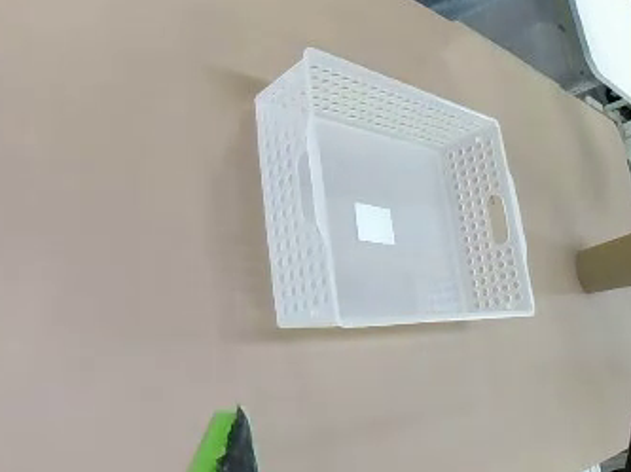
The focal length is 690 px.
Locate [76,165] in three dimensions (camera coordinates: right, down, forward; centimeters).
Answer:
(-15.8, -4.5, 43.4)

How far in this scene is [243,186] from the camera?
531 mm

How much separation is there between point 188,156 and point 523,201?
0.498 m

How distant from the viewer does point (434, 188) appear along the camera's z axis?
0.710 m

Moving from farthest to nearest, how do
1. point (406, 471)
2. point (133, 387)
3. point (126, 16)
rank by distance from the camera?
point (406, 471) > point (126, 16) > point (133, 387)

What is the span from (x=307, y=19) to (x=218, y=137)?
0.181 metres

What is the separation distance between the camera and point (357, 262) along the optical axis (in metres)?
0.598

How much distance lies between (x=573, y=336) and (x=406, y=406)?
0.360 metres

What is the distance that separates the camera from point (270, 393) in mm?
496

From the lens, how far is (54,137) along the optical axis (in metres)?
0.426

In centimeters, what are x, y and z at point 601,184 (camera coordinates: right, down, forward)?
(46.6, -8.3, 105.3)

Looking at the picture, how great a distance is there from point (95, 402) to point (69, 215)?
0.118 meters

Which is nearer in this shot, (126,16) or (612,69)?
(126,16)

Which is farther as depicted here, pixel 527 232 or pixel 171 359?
pixel 527 232

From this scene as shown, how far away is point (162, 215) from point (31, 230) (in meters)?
0.100

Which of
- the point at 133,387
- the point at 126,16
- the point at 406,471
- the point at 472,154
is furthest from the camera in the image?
the point at 472,154

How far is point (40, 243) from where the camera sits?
0.404m

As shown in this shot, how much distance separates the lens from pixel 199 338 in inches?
18.47

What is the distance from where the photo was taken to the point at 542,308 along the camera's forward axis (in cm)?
80.7

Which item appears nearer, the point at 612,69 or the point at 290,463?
the point at 290,463

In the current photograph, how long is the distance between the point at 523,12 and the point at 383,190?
2601mm

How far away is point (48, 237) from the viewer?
408mm

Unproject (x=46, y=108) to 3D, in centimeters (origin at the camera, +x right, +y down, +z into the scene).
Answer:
(-18.0, -8.1, 42.6)
